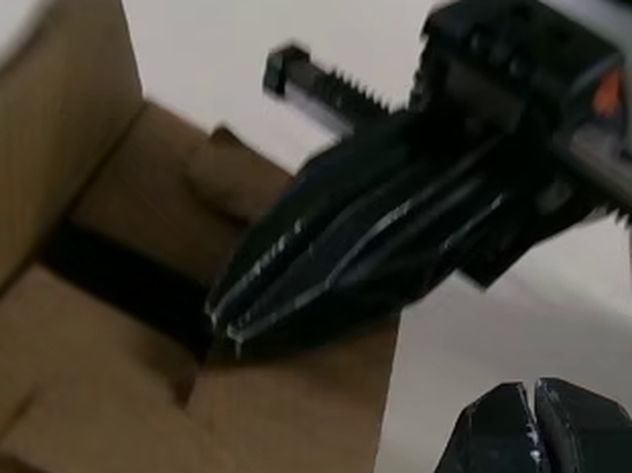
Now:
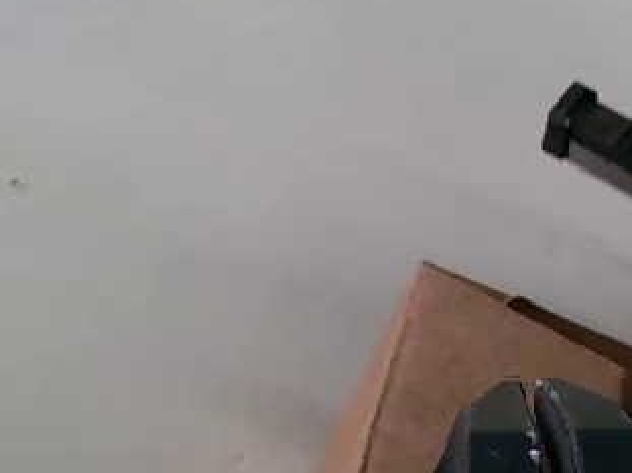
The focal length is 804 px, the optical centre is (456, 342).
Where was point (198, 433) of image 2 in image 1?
out of view
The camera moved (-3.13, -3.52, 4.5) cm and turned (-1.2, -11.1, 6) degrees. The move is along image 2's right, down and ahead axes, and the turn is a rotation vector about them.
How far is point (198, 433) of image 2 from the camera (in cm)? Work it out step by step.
In image 1: out of view, so can't triangulate
Estimated depth ≈ 16.2 cm
